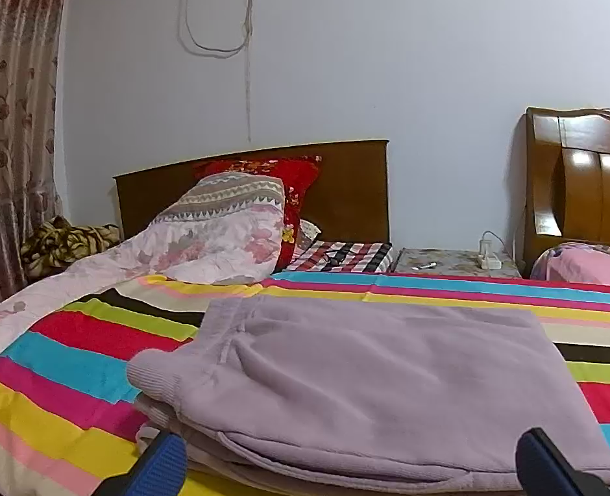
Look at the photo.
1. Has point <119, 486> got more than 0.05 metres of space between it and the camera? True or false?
True
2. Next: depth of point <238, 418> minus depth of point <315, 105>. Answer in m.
Estimated -1.55 metres.
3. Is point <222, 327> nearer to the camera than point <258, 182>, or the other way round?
I'd say point <222, 327>.
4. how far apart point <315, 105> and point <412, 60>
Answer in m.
Somewhere around 0.47 metres.
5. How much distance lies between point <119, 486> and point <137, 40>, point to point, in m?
My estimate is 2.41 metres.
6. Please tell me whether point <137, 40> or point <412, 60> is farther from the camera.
Point <137, 40>, I'd say.
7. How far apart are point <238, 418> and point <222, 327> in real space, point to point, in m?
~0.13 metres
